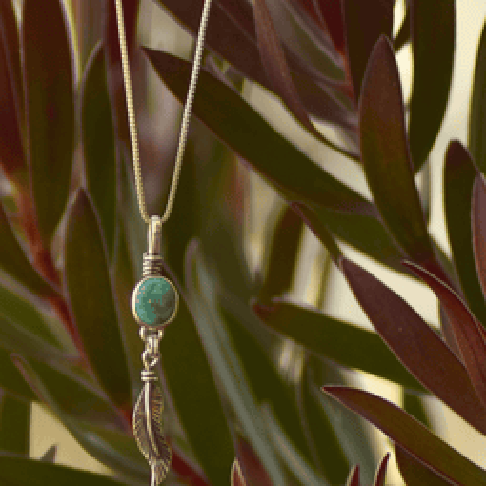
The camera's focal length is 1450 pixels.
How much distance separates the camera from the feather pendant seen at (151,429)?
a. 0.285 m
b. 0.406 m
Answer:
a.
Width across the feather pendant seen at (151,429), please. Give it in m.
Answer:
0.006 m
How long is the feather pendant seen at (151,429) from one end to the other?
a. 0.036 m
b. 0.021 m
Answer:
b.
